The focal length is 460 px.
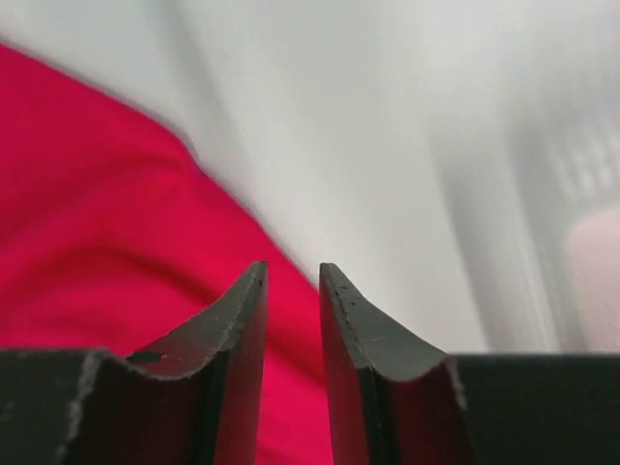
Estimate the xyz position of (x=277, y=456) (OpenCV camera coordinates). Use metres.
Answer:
(-0.020, 0.137, 0.282)

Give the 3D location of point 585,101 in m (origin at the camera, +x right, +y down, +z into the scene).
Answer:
(0.149, -0.071, 0.249)

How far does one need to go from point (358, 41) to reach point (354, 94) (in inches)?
1.04

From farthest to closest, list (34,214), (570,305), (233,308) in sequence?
1. (570,305)
2. (34,214)
3. (233,308)

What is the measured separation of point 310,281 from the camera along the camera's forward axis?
25.6cm

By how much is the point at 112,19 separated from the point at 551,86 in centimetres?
23.0

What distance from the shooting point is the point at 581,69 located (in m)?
0.244

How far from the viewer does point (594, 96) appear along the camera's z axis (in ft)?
0.815

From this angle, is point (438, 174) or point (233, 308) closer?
point (233, 308)

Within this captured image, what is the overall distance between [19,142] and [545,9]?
0.897 feet

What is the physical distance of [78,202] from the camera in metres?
0.228

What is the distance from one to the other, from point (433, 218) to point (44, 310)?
21.7 centimetres

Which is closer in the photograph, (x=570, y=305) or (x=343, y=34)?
(x=343, y=34)

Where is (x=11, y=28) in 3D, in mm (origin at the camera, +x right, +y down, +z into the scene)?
(-148, -101, 218)

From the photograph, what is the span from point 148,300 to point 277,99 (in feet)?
0.416

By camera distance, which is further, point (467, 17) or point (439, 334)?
point (439, 334)

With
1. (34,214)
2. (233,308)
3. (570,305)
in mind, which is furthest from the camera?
(570,305)

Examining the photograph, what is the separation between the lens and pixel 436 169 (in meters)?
0.252

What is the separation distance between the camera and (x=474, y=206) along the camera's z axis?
0.260m

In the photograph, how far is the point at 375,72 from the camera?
0.776ft

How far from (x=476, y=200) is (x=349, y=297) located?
173mm

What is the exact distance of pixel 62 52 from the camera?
222 millimetres

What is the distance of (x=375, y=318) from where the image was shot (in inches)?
3.85
